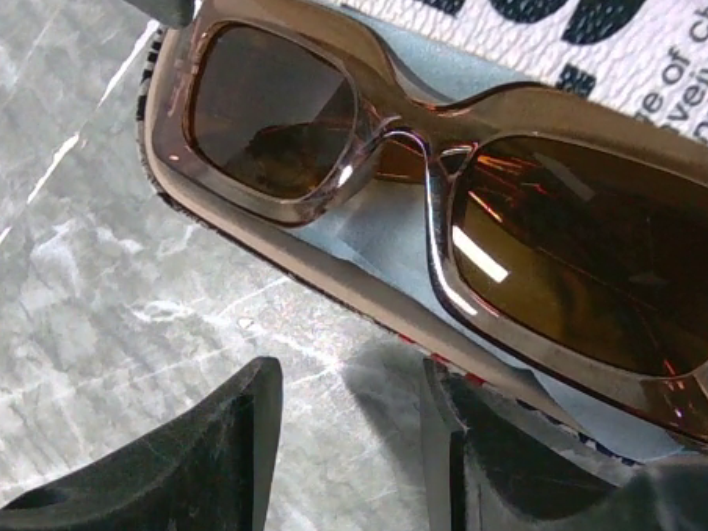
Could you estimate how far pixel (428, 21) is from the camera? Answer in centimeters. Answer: Estimated at 6.9 cm.
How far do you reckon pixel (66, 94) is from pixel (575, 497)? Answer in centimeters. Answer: Approximately 19.8 cm.
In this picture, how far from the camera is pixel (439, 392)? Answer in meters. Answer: Somewhere near 0.116 m.
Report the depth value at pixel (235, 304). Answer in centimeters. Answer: About 18.1 cm.
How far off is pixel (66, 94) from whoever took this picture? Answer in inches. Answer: 8.4 in or so.
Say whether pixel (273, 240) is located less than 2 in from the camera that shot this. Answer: nope
